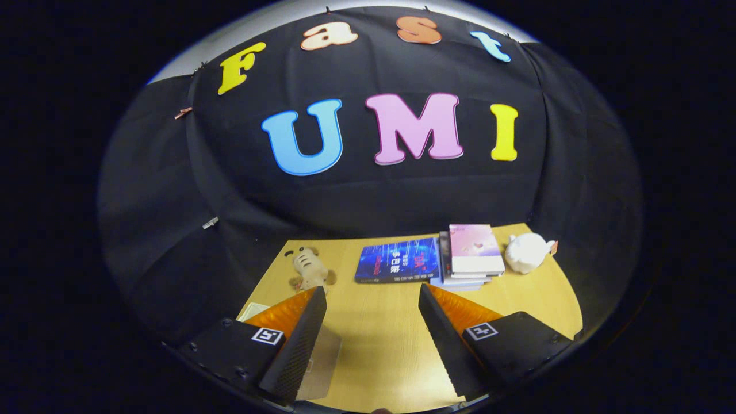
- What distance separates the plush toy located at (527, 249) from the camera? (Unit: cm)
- The plush toy located at (527, 249) sits about 44.6 centimeters away.
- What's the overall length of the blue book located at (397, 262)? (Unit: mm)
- Estimated 272 millimeters.
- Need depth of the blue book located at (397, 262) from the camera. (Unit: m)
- 0.592 meters.
